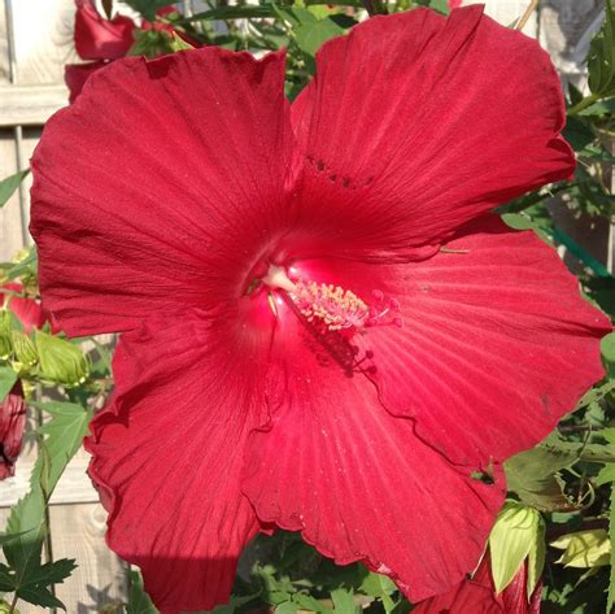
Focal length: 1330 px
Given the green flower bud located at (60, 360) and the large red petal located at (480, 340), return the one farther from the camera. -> green flower bud
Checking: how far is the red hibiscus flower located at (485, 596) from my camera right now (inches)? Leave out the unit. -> 18.9
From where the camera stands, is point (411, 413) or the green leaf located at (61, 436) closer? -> point (411, 413)
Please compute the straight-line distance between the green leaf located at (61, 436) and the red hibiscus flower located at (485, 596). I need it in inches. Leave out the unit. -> 7.1
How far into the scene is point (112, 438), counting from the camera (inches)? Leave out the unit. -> 15.9
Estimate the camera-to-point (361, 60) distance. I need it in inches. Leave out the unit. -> 15.5
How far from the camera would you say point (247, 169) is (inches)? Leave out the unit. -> 15.9
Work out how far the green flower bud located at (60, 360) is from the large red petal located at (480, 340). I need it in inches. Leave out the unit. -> 7.3
